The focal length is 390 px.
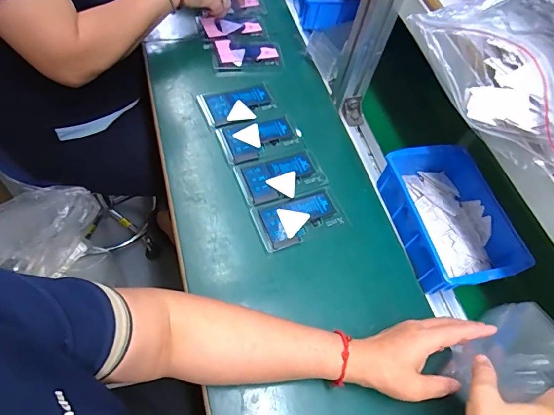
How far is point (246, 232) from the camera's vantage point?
0.524 m

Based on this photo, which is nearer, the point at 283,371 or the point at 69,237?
the point at 283,371

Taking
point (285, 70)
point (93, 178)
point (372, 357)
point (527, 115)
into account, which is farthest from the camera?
point (93, 178)

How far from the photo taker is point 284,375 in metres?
0.410

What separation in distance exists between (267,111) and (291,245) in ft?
0.783

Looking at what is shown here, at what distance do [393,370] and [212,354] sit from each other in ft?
0.601

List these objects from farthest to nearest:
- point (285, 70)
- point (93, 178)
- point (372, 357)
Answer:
point (93, 178) → point (285, 70) → point (372, 357)

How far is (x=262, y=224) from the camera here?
53.0 centimetres

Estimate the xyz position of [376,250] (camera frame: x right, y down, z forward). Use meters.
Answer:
(0.136, 0.059, 0.533)

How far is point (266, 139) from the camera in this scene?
60.3cm

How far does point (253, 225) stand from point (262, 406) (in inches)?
8.65

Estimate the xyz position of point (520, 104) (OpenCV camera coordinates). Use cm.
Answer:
(22.9, -9.7, 36.6)

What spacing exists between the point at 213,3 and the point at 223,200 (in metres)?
0.359

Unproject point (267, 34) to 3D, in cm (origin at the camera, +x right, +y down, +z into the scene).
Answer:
(-1.8, -32.1, 72.2)

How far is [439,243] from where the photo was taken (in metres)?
0.522

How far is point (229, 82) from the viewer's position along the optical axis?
0.652 meters

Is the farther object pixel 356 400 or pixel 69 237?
pixel 69 237

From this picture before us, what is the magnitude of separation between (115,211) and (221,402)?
0.914m

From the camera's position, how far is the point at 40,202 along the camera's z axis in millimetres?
773

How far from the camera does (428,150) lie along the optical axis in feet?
1.832

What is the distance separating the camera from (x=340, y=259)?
521 millimetres

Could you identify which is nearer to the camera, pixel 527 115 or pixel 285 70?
pixel 527 115

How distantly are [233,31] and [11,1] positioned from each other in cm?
34.9
